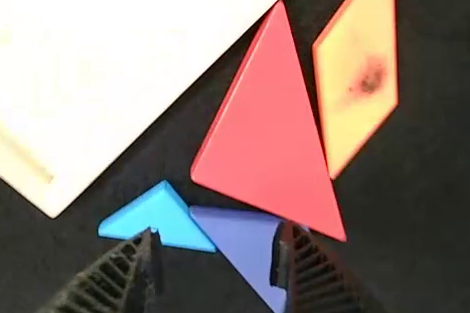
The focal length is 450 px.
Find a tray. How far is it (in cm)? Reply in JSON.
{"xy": [75, 60], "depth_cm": 15.6}
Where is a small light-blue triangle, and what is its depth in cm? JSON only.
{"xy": [151, 219], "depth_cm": 17.6}
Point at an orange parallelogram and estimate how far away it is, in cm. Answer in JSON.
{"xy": [357, 69], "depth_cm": 15.1}
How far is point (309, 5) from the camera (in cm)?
15.0
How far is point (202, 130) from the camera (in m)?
0.168
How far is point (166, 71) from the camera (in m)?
0.156
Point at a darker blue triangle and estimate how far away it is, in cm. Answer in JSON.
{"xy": [244, 245], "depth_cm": 18.4}
